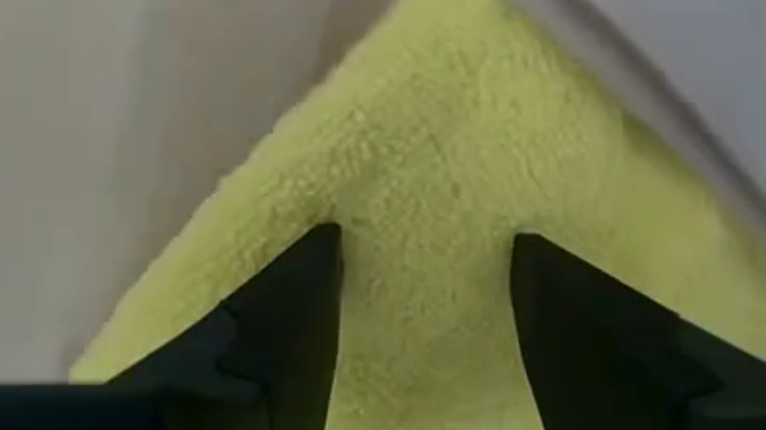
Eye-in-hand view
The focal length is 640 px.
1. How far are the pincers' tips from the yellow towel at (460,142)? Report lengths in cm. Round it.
The fingertips are 2 cm from the yellow towel at (460,142).
